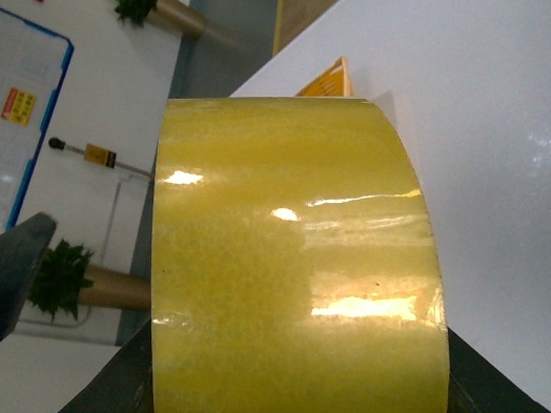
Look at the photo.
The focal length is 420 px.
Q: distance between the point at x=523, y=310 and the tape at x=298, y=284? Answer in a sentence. I get 35.1 cm.
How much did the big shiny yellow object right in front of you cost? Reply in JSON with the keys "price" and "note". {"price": null, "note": "The price can't be told from the photo."}
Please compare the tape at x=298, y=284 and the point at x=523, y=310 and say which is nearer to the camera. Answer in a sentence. The tape at x=298, y=284 is nearer.
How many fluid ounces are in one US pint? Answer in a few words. 16 US fluid ounces
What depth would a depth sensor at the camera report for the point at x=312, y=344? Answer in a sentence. I'd estimate 6.6 cm.
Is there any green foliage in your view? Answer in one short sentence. Yes, there are green plants in the background.
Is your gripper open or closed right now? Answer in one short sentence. I can't tell, because the large object in front of the camera hides the gripper's fingers.
